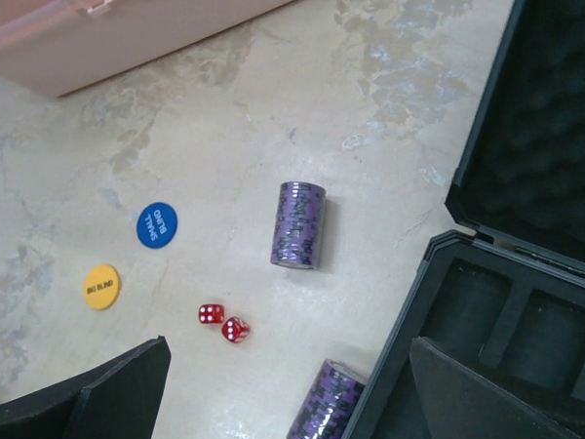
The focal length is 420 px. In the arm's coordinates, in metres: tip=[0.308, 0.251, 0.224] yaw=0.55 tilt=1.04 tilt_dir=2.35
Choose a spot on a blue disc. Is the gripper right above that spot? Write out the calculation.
Blue disc: pixel (158, 217)
Where the gripper would land: (385, 347)
Error right in the picture ≈ -0.225 m
Error up in the picture ≈ 0.133 m
Picture right, in the arm's axes = (cos(yaw), sin(yaw)) = (cos(0.55), sin(0.55)) = (0.853, 0.523)
Picture up, in the arm's axes = (-sin(yaw), cos(yaw)) = (-0.523, 0.853)
Move = error right × picture right + error up × picture up = -0.225 × (0.853, 0.523) + 0.133 × (-0.523, 0.853) = (-0.261, -0.004) m
New position = tip + move = (0.308, 0.251) + (-0.261, -0.004) = (0.047, 0.247) m
Length of the move = √((-0.261)² + (-0.004)²) = 0.261 m
Lined up (within 0.02 m)? 0.261 ≥ 0.02, so no
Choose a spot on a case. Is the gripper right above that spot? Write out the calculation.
Case: pixel (557, 298)
Where the gripper would land: (385, 347)
Error right in the picture ≈ 0.117 m
Error up in the picture ≈ 0.029 m
Picture right, in the arm's axes = (cos(yaw), sin(yaw)) = (cos(0.55), sin(0.55)) = (0.853, 0.523)
Picture up, in the arm's axes = (-sin(yaw), cos(yaw)) = (-0.523, 0.853)
Move = error right × picture right + error up × picture up = 0.117 × (0.853, 0.523) + 0.029 × (-0.523, 0.853) = (0.085, 0.086) m
New position = tip + move = (0.308, 0.251) + (0.085, 0.086) = (0.393, 0.337) m
Length of the move = √(0.085² + 0.086²) = 0.121 m
Lined up (within 0.02 m)? 0.121 ≥ 0.02, so no
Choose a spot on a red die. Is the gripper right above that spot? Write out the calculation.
Red die: pixel (235, 327)
Where the gripper would land: (385, 347)
Error right in the picture ≈ -0.125 m
Error up in the picture ≈ 0.018 m
Picture right, in the arm's axes = (cos(yaw), sin(yaw)) = (cos(0.55), sin(0.55)) = (0.853, 0.523)
Picture up, in the arm's axes = (-sin(yaw), cos(yaw)) = (-0.523, 0.853)
Move = error right × picture right + error up × picture up = -0.125 × (0.853, 0.523) + 0.018 × (-0.523, 0.853) = (-0.116, -0.050) m
New position = tip + move = (0.308, 0.251) + (-0.116, -0.050) = (0.192, 0.201) m
Length of the move = √((-0.116)² + (-0.050)²) = 0.126 m
Lined up (within 0.02 m)? 0.126 ≥ 0.02, so no
